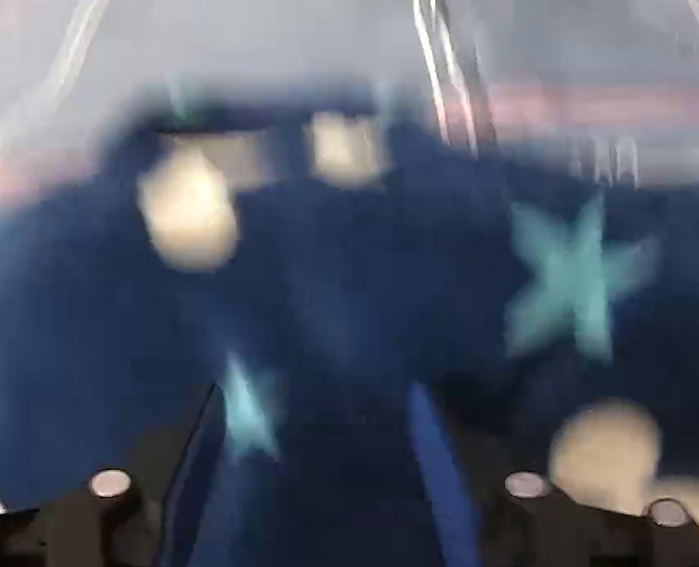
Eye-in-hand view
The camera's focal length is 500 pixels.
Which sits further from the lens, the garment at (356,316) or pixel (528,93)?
pixel (528,93)
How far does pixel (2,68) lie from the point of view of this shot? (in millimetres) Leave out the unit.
359
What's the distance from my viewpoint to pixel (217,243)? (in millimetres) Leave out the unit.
149
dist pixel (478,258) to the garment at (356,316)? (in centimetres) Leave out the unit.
3.9
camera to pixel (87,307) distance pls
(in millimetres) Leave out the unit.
147
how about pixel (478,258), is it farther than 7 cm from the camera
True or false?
True
